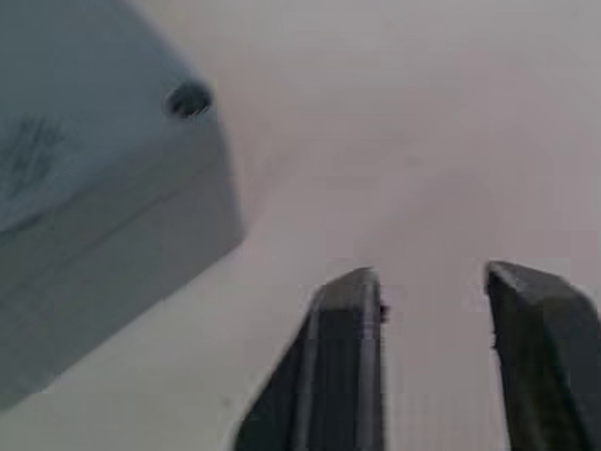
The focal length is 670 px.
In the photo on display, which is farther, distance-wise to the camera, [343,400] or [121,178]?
[121,178]

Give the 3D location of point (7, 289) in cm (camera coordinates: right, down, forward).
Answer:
(-5.2, 1.2, 12.6)

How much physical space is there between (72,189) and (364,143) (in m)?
0.09

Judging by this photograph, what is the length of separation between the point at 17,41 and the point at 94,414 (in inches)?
3.33

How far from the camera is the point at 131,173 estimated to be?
0.408ft

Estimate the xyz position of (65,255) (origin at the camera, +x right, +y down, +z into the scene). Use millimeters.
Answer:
(-43, 6, 129)

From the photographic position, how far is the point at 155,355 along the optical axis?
0.17 metres

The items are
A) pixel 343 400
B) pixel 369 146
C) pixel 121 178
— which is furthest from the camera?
pixel 369 146

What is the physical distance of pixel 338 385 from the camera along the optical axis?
0.222 ft

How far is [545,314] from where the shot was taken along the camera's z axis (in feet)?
0.24

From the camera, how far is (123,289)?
153 millimetres

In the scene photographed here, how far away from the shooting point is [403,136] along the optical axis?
0.19m

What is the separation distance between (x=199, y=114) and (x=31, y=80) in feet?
0.11

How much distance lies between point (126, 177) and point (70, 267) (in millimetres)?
23

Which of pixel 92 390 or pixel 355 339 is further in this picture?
pixel 92 390

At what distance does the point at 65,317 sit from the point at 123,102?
1.92 inches

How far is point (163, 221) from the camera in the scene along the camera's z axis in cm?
14.4

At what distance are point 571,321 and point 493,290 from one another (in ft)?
0.07

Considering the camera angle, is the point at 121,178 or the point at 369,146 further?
the point at 369,146

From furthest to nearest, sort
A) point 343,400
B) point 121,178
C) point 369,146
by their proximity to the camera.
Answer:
point 369,146, point 121,178, point 343,400

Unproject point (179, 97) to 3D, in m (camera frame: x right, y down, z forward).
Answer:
(-0.022, -0.024, 0.128)

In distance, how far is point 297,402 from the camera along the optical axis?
2.67 inches

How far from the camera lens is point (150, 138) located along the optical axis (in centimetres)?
12.5
